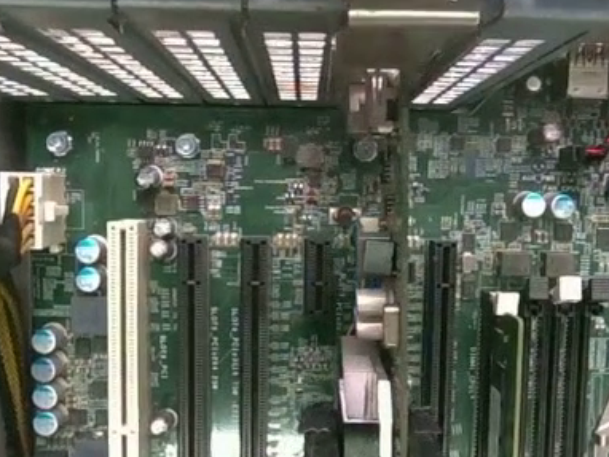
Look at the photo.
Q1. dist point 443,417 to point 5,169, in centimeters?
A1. 16.6

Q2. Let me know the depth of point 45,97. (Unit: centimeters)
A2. 20.0

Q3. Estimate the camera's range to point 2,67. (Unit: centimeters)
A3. 15.1

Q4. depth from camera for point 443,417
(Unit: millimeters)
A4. 208

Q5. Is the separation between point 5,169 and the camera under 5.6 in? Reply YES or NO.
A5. NO

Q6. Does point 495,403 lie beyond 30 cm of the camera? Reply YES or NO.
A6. NO

